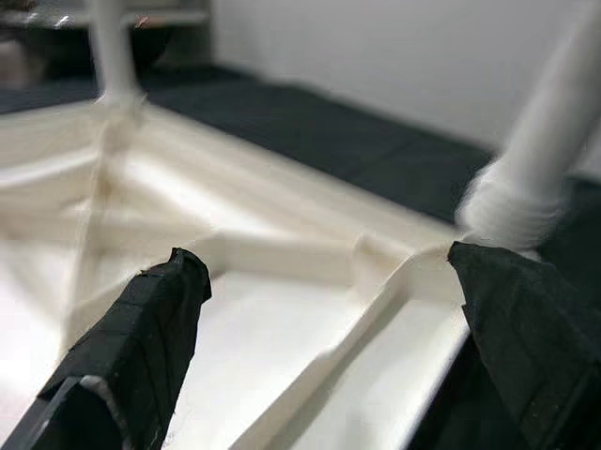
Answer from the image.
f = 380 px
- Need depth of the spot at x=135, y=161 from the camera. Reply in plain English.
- The range from the camera to the spot at x=135, y=161 is 399mm.
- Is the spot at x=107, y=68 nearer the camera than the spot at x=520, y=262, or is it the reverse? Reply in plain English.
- From the camera's viewpoint, the closer of the spot at x=107, y=68 and the spot at x=520, y=262 is the spot at x=520, y=262.
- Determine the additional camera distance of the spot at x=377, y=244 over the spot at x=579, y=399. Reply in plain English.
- How much farther the spot at x=377, y=244 is than the spot at x=579, y=399 from the camera: 220mm.
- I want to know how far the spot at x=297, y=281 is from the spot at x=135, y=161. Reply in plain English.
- The straight-line distance between the spot at x=297, y=281 and the spot at x=135, y=161 is 241mm.
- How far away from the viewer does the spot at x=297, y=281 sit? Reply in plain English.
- In this image, the depth of the spot at x=297, y=281 is roughly 267mm.
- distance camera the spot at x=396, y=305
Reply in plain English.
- In this image, the depth of the spot at x=396, y=305 is roughly 240mm.
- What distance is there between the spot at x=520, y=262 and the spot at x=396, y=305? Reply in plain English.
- The distance of the spot at x=520, y=262 from the spot at x=396, y=305 is about 166mm.
